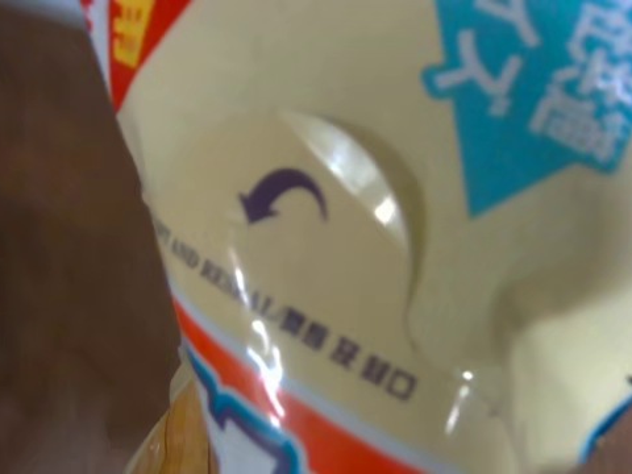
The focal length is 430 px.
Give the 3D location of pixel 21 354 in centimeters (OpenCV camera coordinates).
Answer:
(-18.7, 7.5, 27.5)

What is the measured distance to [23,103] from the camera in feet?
1.096

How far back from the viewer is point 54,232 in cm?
30.0

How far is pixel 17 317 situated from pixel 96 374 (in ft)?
0.223

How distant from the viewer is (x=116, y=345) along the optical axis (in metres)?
0.274

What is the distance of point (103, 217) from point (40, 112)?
107mm

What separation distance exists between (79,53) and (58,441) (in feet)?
0.940

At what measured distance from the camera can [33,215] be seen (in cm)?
30.5

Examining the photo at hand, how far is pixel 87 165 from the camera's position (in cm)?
31.5

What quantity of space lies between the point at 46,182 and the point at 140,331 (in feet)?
0.439

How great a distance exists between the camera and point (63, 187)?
310 millimetres

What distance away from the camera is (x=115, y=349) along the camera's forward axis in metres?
0.273

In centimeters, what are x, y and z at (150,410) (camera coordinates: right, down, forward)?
(-10.0, 10.5, 26.1)

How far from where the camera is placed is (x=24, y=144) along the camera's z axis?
1.059 ft

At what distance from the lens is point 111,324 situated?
27.8cm

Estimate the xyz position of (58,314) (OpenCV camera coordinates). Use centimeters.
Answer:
(-16.8, 5.0, 28.2)
